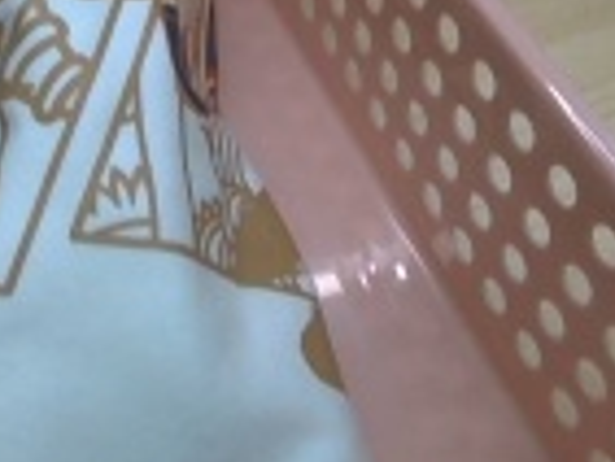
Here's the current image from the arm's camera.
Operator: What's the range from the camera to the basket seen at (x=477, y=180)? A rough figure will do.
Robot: 0.23 metres.
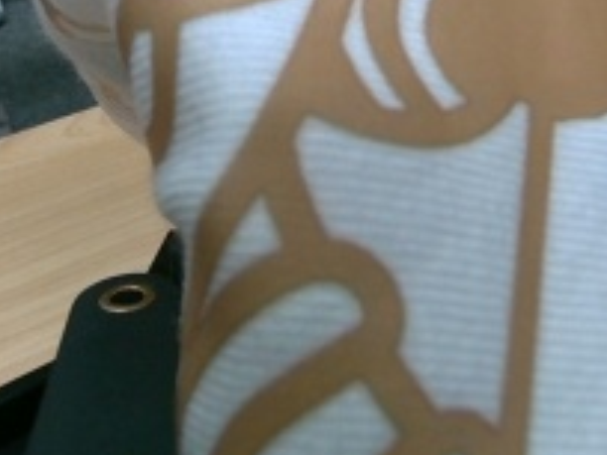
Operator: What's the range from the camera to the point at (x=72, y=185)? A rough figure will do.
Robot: 0.34 metres.
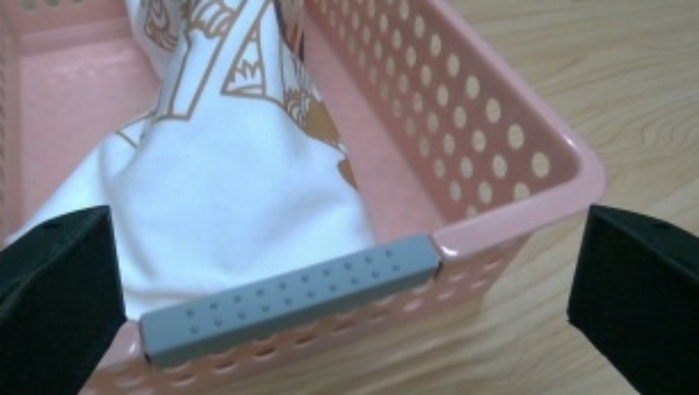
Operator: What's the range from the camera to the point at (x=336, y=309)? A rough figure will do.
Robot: 0.13 metres.
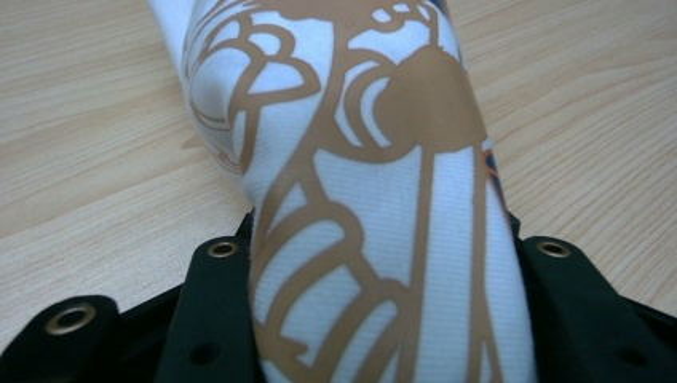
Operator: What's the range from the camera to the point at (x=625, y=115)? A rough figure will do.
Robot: 0.18 metres.
